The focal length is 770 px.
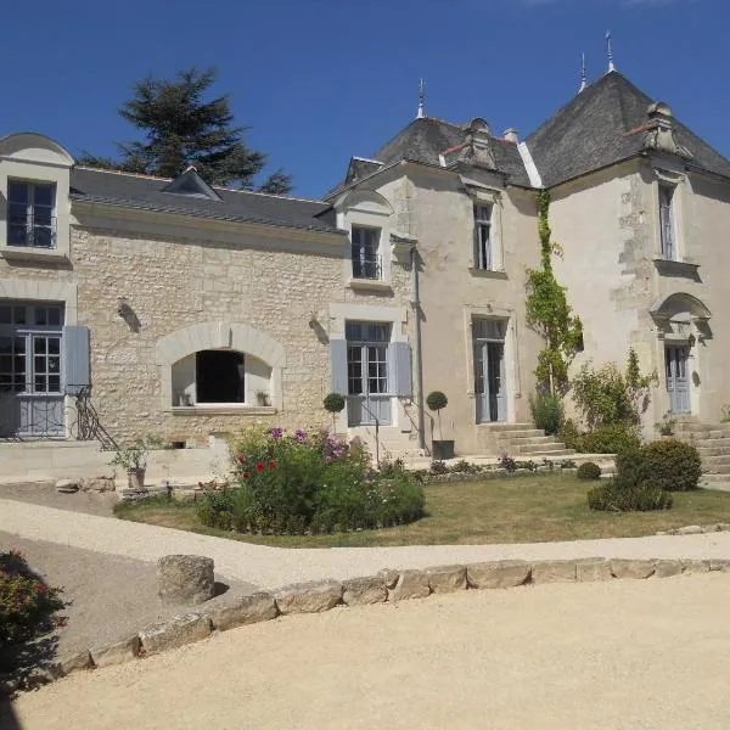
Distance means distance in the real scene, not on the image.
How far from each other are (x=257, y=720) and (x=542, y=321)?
47.0 ft

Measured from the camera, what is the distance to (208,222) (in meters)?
12.8

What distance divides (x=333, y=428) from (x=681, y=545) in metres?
7.57

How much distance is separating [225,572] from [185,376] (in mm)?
7215

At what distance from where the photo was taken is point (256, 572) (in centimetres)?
589

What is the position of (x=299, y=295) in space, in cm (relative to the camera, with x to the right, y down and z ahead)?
(-117, -125, 1373)

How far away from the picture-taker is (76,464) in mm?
10875

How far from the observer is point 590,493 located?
364 inches

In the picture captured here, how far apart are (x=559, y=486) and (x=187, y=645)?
7.78 meters

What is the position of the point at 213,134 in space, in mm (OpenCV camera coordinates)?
(-4627, -7043, 23422)

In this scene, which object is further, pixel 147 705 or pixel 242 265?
pixel 242 265

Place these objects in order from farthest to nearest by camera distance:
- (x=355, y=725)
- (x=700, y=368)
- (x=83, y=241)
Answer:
1. (x=700, y=368)
2. (x=83, y=241)
3. (x=355, y=725)

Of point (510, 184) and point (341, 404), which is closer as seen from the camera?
point (341, 404)

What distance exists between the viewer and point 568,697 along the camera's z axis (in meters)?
3.67

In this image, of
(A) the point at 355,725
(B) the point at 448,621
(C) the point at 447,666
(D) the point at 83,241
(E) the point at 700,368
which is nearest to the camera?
(A) the point at 355,725

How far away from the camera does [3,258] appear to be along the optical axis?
11188mm

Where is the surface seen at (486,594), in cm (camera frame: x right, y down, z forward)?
(88, 166, 554)

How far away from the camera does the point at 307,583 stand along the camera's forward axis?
17.2 feet

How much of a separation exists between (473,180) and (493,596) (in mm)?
12044

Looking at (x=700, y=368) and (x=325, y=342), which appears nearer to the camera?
(x=325, y=342)

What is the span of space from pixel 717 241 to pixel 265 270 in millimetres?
10701

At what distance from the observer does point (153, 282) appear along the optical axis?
12391 millimetres

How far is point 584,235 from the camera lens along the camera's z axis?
54.7 feet
